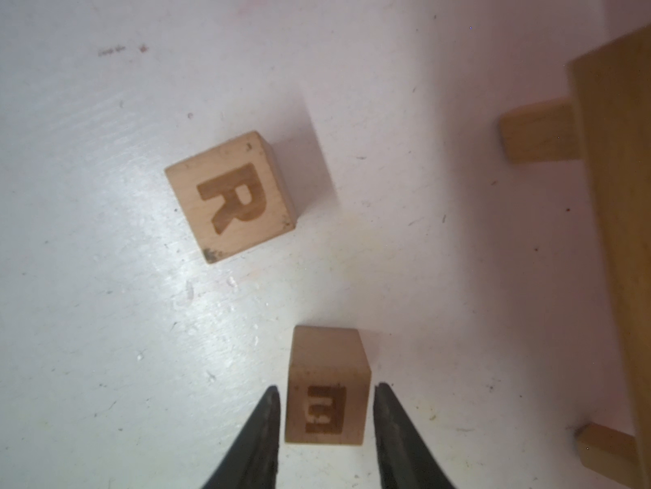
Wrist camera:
86 millimetres: is the surface at (51, 377) farther than that from the camera? yes
Which is the far one, the surface at (407, 444) or the surface at (141, 87)? the surface at (141, 87)
Length of the straight line joining the surface at (51, 377) and the surface at (352, 296)? No need to be exact. approximately 135 millimetres
The surface at (47, 304) vs the surface at (245, 158): is the first one farther from the camera? yes
